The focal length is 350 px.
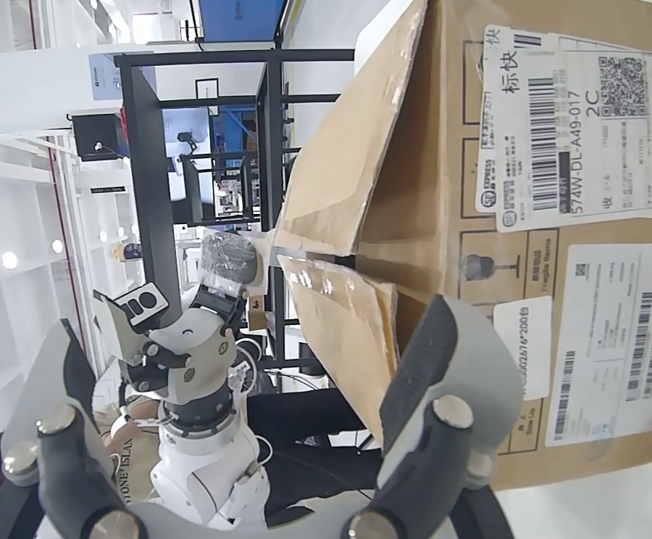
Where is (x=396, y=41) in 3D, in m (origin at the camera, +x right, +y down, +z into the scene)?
(0.033, -0.106, 0.171)

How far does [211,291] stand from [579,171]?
24.1cm

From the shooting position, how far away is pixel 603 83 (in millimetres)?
172

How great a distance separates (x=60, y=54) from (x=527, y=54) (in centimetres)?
355.1

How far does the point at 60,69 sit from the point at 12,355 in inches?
126.91

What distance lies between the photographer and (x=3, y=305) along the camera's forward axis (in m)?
3.401

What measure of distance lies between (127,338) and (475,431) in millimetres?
208

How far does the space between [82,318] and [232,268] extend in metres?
5.577

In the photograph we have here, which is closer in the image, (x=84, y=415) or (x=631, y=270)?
(x=84, y=415)

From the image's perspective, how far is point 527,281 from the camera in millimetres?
174

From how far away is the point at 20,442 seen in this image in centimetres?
6.4

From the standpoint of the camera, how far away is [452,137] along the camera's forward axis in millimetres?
158

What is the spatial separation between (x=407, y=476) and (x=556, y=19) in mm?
194

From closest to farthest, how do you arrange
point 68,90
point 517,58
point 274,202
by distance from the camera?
point 517,58
point 274,202
point 68,90

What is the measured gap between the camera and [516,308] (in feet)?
0.574

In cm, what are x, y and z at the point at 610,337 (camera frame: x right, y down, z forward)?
(13.9, 3.4, 18.9)

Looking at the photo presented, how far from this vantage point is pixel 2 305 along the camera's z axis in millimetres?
3385

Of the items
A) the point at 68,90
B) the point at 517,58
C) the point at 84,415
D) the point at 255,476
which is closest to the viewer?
the point at 84,415

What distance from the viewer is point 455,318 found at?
92mm

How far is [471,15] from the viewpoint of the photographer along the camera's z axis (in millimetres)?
152

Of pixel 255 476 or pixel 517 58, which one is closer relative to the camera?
pixel 517 58

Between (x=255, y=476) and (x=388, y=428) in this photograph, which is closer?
(x=388, y=428)

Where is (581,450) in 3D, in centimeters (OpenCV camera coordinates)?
(13.2, 9.4, 19.4)
